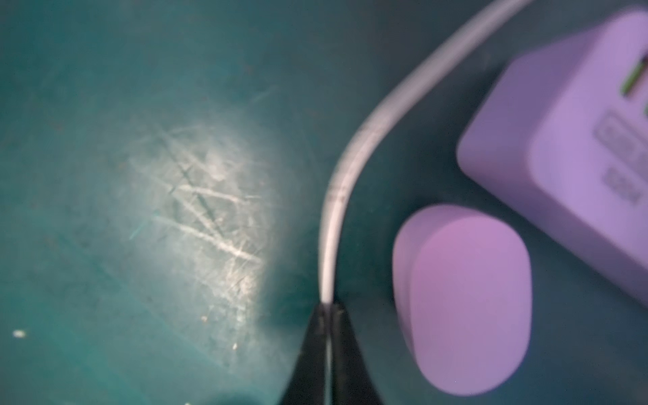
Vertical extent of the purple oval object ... 1.1 in
